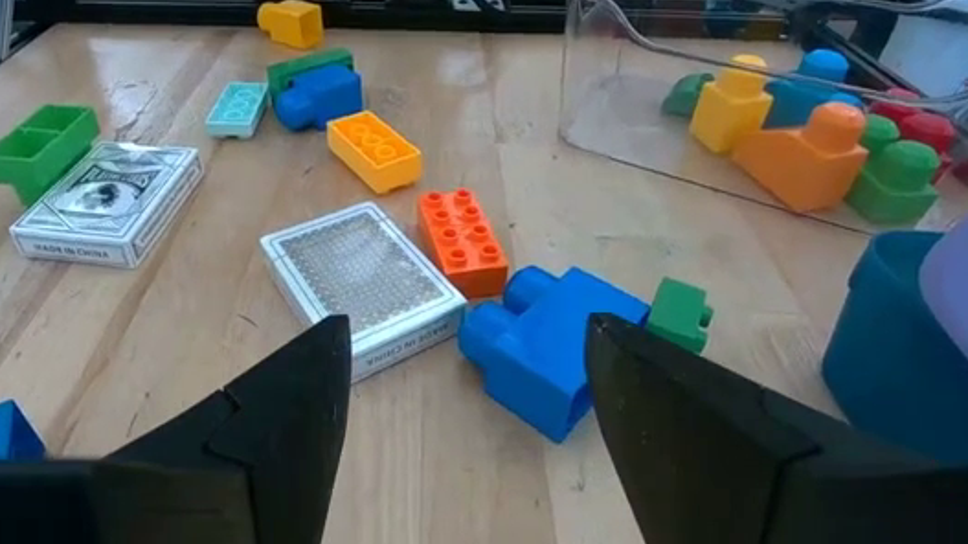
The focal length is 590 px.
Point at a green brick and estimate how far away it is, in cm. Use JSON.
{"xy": [682, 315], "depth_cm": 24.5}
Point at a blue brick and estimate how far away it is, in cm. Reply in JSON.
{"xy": [522, 339], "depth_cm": 23.6}
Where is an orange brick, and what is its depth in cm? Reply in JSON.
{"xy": [461, 243], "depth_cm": 29.9}
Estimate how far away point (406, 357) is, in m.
0.27
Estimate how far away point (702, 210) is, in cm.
35.5
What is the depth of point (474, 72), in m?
0.50
